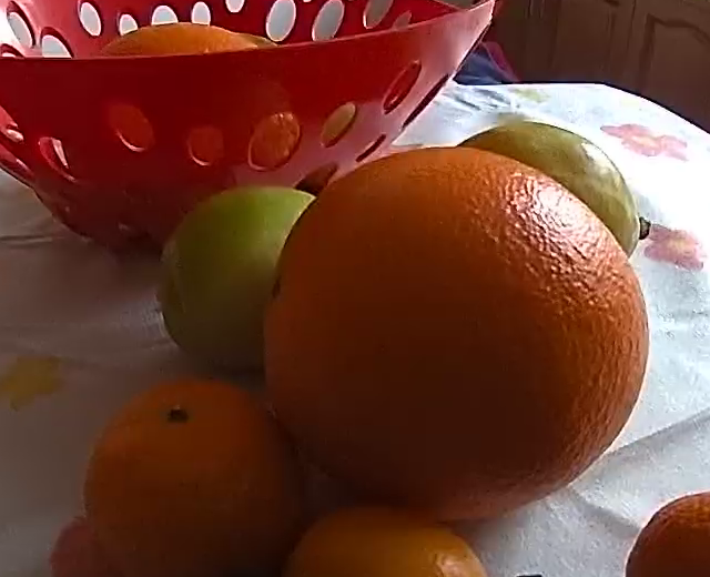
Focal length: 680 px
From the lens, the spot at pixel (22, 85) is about 15.8 centimeters away.
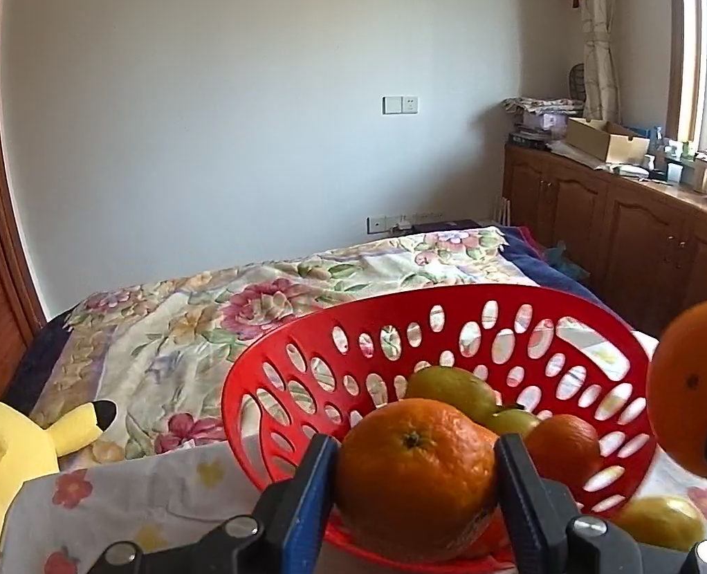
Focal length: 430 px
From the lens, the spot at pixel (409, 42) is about 174.2 centimeters away.
